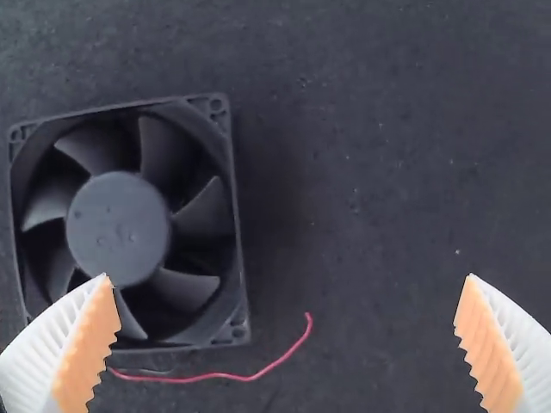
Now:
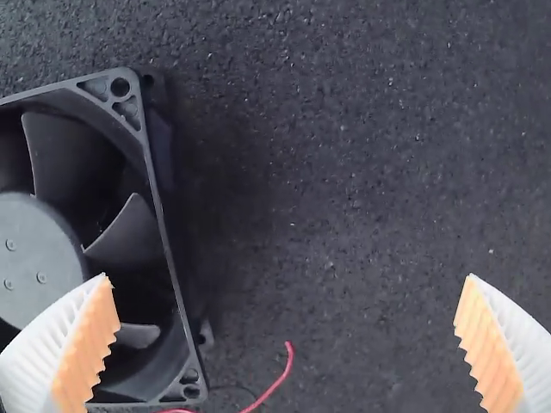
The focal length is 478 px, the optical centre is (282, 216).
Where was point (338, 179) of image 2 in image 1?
[344, 192]
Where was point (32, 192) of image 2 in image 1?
[138, 172]
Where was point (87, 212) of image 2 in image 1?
[175, 190]
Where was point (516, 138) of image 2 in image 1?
[471, 167]
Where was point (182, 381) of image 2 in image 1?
[231, 323]
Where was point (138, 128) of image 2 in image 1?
[225, 133]
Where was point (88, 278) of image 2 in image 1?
[171, 238]
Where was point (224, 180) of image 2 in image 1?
[266, 189]
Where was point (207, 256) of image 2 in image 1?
[249, 245]
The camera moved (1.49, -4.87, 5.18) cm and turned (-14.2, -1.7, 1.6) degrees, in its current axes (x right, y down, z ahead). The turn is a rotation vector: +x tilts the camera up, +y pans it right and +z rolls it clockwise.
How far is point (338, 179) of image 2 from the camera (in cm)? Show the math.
In image 1: (344, 192)
Lens distortion: small
Without the rotation = (344, 192) rotated by (14.2, 1.7, -1.6) degrees = (359, 67)
Parallax in y = 67 − 179 = -112 px
Pixels from centre = 67 − 216 = -149 px
Depth = (focal length × move down − pixels from centre × move ahead) / parallax = (478 × (-4.87) − (-149) × 5.18) / (-112) = (-2327.86 − (-771.82)) / (-112) = -1556.04 / (-112) = 13.9 cm
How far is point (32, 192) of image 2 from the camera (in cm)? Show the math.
In image 1: (138, 172)
Lens distortion: too large to triangulate
Depth by eye ≈ 10.5 cm
